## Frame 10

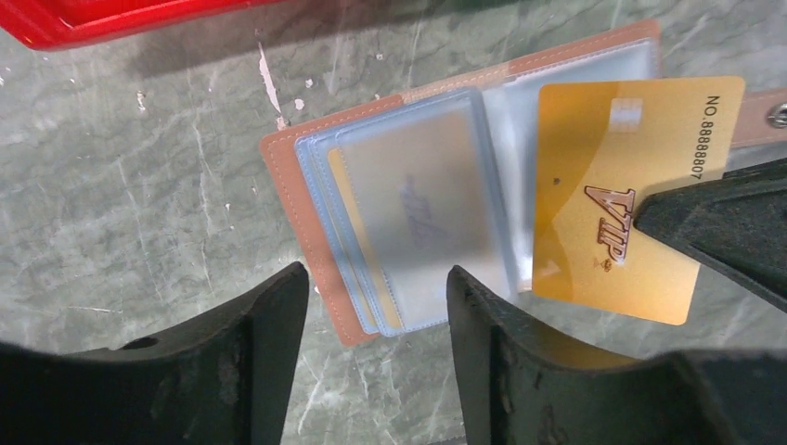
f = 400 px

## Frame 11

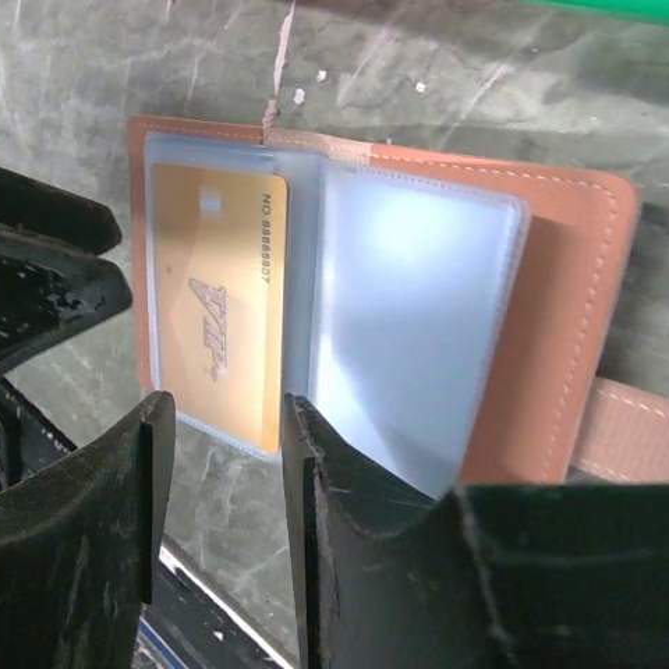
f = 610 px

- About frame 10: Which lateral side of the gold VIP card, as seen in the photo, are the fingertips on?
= left
